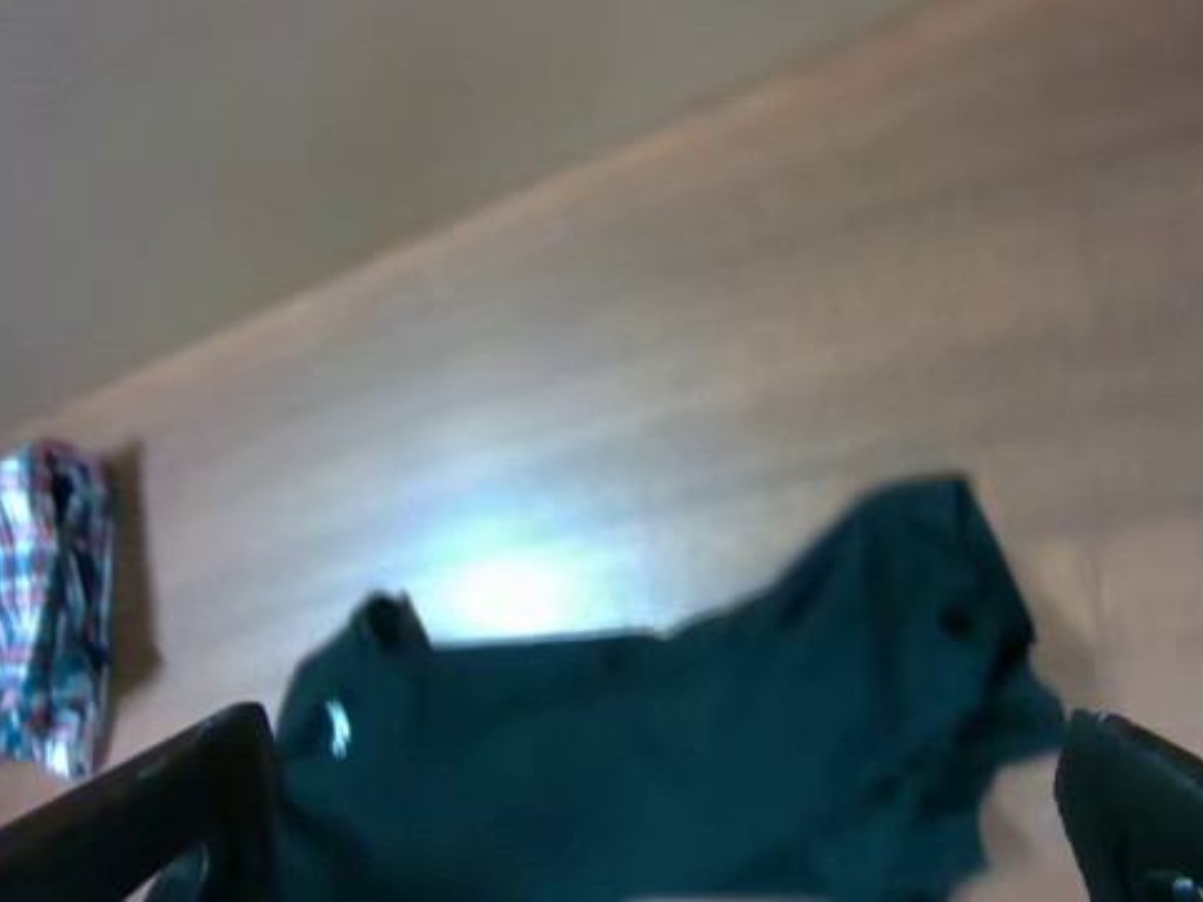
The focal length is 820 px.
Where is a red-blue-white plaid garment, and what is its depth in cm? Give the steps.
Pixel: (1, 565)
Endpoints: (2, 459), (2, 757)
Apparent size = 757 - 459 = 298 px
Real size ~ 22.1 cm
Distance from the camera = focal length * real size / apparent size = 820 * 22.1 / 298 = 60.8 cm
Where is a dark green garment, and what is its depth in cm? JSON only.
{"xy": [753, 755], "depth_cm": 38.3}
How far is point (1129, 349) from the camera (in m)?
0.360
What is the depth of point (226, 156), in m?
0.445
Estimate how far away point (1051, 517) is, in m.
0.362
